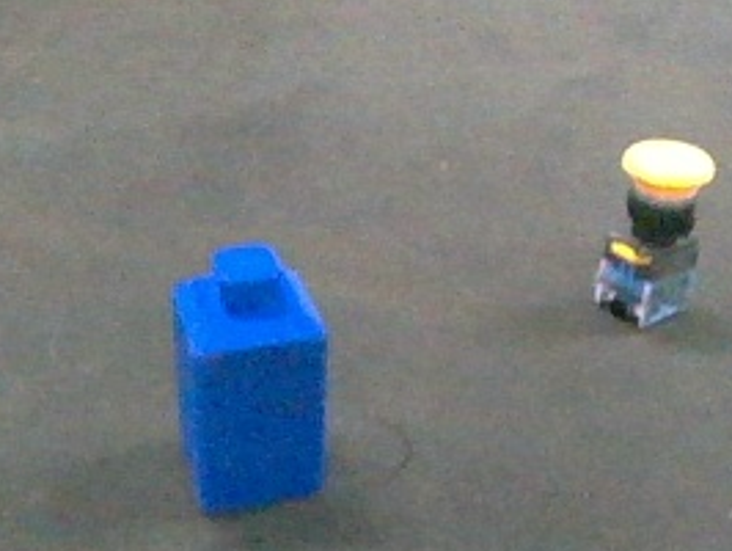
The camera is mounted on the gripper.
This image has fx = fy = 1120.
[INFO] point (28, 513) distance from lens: 40.0 centimeters.
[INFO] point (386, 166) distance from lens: 69.7 centimeters.
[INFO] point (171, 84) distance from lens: 81.3 centimeters.
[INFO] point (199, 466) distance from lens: 39.6 centimeters.
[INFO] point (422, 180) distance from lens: 67.7 centimeters.
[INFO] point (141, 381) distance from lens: 47.7 centimeters.
